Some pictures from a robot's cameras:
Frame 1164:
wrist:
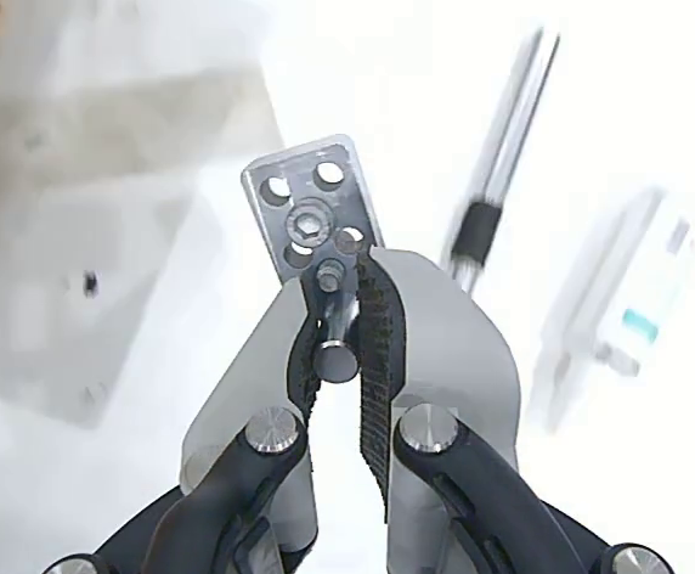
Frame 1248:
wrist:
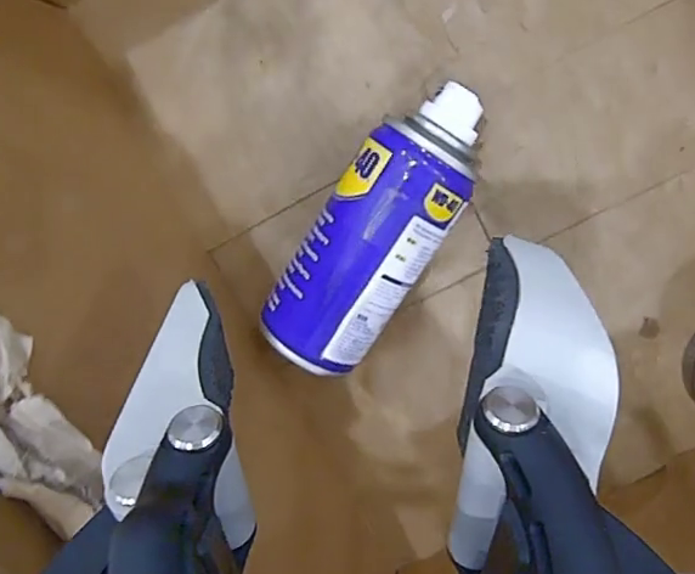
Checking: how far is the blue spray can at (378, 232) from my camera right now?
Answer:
roughly 20 cm
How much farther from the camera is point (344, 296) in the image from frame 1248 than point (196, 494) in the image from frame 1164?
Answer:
13 cm
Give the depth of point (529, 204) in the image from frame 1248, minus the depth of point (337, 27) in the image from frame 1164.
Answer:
-8 cm
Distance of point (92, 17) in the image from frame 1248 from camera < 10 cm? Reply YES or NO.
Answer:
NO
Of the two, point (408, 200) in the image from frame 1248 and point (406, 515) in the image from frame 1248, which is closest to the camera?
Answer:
point (408, 200) in the image from frame 1248
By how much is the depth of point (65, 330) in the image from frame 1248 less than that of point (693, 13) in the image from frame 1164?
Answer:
16 cm
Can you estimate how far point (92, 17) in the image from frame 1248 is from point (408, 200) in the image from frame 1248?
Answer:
roughly 15 cm
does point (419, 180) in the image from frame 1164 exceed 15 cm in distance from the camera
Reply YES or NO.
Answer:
YES
